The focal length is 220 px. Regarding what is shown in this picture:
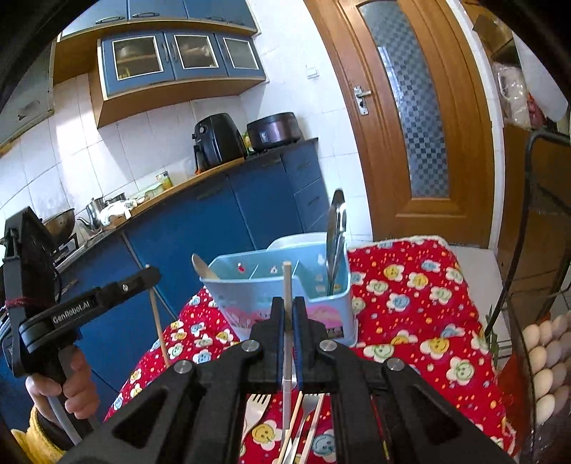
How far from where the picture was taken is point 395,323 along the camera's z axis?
0.278 m

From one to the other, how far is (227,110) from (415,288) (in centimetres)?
161.1

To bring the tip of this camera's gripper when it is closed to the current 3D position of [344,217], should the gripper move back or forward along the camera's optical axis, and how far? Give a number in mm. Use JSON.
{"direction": "forward", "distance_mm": 113}

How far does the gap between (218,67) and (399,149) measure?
1.143 metres

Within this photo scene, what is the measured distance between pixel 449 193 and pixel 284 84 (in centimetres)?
126.7

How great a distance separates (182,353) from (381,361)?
0.320 meters

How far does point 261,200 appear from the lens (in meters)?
0.989

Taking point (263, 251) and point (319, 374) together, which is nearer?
point (319, 374)

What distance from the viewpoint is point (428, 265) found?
1.108 feet

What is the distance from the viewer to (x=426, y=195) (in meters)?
1.101

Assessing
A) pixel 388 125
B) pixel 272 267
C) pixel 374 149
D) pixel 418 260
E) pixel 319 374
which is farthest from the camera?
pixel 374 149

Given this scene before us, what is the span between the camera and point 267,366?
0.070 metres

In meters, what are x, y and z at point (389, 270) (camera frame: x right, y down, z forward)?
(0.190, 0.042, 0.370)

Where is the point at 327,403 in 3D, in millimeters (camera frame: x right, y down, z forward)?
(47, 180, 203)

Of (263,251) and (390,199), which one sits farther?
(390,199)

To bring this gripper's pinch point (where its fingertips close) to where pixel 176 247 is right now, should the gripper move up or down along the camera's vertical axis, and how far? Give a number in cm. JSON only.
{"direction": "up", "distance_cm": 3.9}

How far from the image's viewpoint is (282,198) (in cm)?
110.9

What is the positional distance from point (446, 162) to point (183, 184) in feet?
4.300

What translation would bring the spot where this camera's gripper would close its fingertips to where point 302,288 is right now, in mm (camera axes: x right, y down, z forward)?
(16, 6, 99)

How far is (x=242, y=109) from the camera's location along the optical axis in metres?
1.441

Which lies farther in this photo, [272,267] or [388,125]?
[388,125]

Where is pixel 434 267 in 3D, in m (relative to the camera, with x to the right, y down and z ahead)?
(0.266, 0.036, 0.327)

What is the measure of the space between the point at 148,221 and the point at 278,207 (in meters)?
0.650

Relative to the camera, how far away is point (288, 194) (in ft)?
3.772

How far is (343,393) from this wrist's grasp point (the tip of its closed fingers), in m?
0.077

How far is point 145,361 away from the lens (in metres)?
0.326

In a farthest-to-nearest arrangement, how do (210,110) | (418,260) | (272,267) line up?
(210,110)
(418,260)
(272,267)
